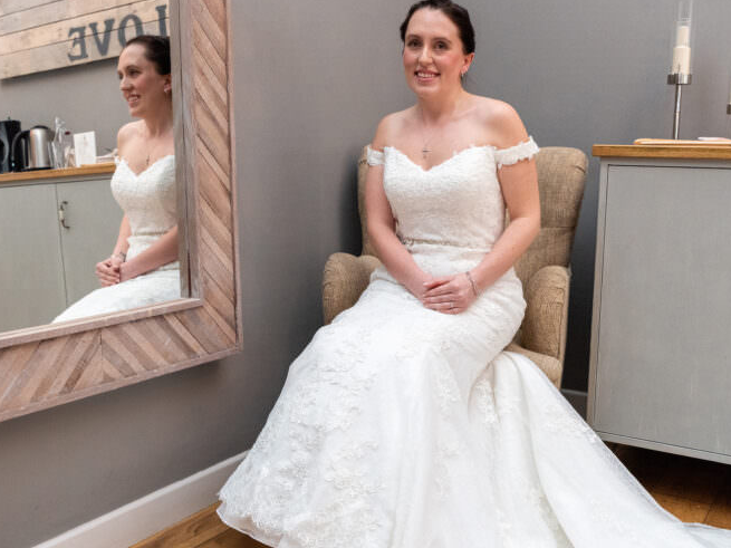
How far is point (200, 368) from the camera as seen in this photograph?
2.13 metres

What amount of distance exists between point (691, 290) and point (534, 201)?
479 mm

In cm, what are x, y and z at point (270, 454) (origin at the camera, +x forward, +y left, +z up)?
(172, 20, -39)

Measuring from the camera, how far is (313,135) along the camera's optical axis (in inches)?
94.9

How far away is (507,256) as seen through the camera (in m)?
1.98

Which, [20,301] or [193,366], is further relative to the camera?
[193,366]

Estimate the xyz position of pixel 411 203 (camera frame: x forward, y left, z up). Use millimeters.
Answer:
(2035, -119, 181)

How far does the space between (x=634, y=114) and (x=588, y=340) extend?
0.79 meters

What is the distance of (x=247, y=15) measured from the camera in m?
2.14

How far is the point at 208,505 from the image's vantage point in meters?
2.19

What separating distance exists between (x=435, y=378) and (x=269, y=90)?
3.30ft

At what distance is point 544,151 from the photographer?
2398mm

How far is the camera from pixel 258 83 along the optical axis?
7.19 ft

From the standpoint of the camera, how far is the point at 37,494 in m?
1.76

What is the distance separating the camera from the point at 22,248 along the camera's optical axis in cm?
162

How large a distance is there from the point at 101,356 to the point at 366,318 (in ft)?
1.96

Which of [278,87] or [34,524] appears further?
[278,87]

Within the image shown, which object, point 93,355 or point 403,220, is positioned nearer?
point 93,355

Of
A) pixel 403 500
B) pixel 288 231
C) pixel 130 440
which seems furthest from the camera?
pixel 288 231

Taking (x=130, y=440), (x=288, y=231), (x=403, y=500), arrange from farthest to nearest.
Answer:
(x=288, y=231) > (x=130, y=440) > (x=403, y=500)

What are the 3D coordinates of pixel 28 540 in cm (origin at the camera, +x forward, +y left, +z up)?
(176, 73, -58)

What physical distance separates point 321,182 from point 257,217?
0.31 metres

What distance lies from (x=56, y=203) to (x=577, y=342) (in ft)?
5.85
